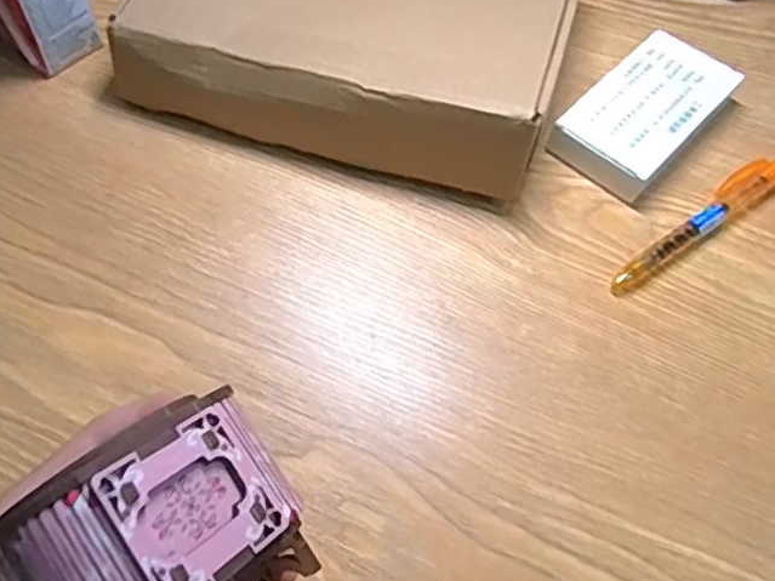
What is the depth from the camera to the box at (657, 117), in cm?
40.1
